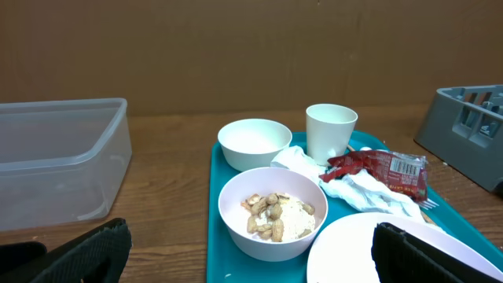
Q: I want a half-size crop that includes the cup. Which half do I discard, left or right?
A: left
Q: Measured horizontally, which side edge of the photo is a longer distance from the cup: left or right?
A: left
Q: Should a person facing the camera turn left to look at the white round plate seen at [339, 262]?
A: yes
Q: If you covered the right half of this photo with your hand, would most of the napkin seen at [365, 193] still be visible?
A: no
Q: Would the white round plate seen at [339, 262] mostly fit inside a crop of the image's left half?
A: no
